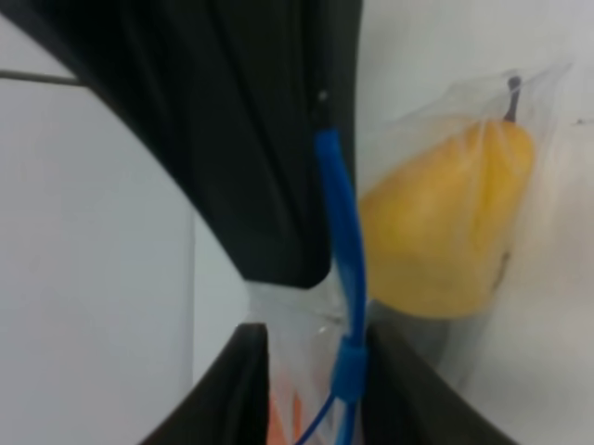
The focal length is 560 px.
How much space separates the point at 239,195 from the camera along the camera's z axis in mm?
91

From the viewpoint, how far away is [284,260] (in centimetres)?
9.7

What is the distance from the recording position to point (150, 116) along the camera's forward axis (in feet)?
0.28

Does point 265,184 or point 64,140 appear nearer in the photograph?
point 265,184

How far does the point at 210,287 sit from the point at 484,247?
1.044 feet

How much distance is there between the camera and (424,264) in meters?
0.19

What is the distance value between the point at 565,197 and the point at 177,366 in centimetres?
43.2

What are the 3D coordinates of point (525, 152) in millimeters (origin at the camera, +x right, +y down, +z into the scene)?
(76, -22, 188)

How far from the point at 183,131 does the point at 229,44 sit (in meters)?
0.02

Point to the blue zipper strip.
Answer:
(342, 213)

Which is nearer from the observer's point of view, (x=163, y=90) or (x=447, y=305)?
(x=163, y=90)

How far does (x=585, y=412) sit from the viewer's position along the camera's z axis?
0.19 metres

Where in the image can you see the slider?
[347,365]

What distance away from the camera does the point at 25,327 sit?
0.47 meters

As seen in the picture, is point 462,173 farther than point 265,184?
Yes

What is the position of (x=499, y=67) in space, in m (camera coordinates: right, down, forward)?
(0.074, -0.055, 0.208)

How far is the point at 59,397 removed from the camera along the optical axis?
49.8cm

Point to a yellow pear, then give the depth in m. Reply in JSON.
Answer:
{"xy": [436, 233], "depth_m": 0.187}

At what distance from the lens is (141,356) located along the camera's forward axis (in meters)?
0.52

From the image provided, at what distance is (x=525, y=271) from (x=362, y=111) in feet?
0.35
